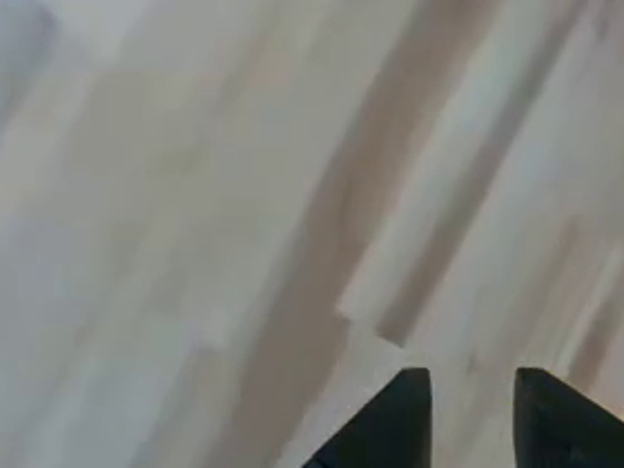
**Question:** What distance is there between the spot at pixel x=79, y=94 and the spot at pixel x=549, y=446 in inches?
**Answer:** 15.4

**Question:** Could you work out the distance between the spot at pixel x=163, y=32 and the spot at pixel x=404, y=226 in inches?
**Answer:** 6.8

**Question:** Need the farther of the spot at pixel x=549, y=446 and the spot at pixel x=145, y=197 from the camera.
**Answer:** spot at pixel x=145, y=197

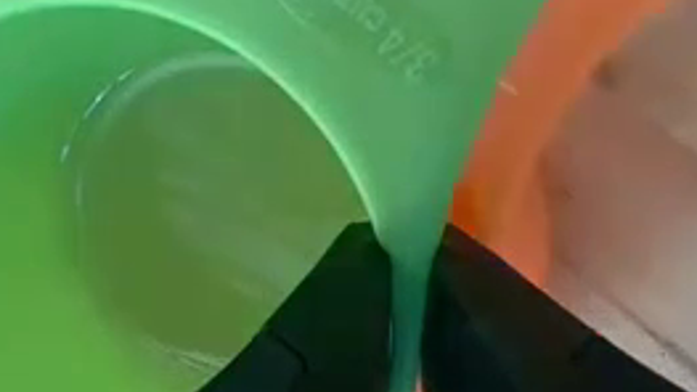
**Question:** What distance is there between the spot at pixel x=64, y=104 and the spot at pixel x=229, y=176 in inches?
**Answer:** 1.1

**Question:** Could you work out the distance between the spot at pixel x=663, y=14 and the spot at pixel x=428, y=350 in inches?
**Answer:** 4.5

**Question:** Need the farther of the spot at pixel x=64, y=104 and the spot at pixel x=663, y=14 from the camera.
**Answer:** spot at pixel x=663, y=14

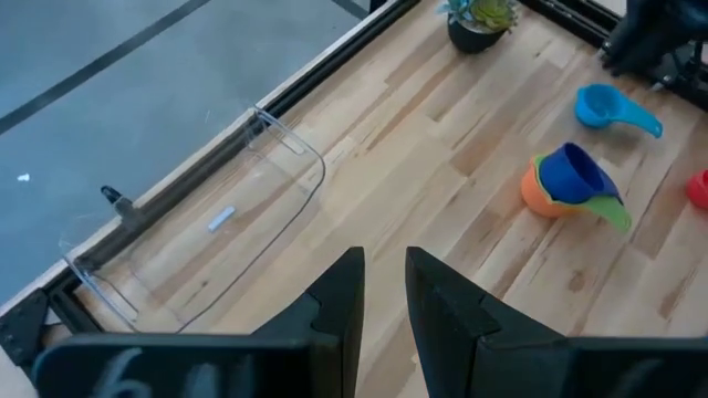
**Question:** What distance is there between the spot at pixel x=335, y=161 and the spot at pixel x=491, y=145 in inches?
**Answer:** 9.5

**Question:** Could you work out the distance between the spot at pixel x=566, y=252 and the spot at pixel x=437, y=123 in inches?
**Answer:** 10.3

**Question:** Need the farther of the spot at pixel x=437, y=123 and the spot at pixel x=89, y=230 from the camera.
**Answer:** spot at pixel x=437, y=123

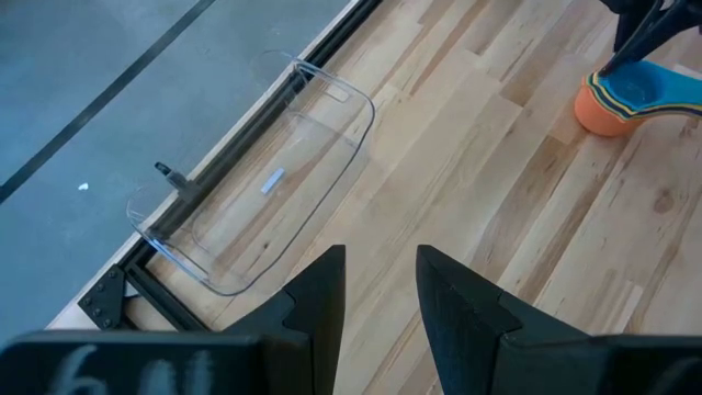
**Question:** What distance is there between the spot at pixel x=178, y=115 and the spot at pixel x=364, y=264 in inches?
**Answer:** 58.8

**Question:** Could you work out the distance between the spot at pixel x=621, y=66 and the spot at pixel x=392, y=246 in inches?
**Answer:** 13.5

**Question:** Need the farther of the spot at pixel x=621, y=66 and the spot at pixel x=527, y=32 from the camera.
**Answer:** spot at pixel x=527, y=32

